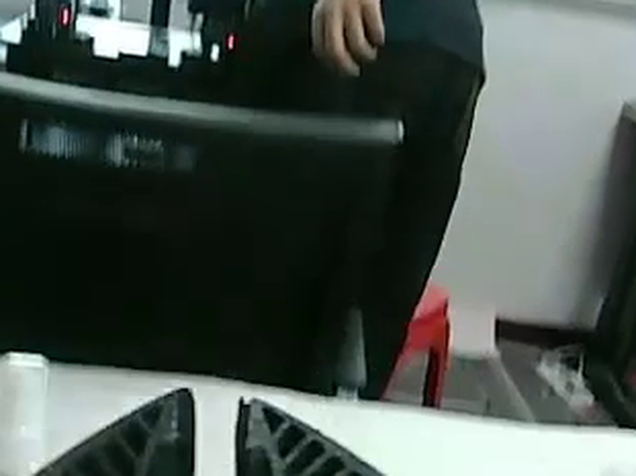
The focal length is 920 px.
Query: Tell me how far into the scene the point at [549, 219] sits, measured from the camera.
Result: around 242cm
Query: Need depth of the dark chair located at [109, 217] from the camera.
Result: around 79cm
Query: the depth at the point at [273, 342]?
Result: around 88cm
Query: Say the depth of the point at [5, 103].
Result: around 73cm
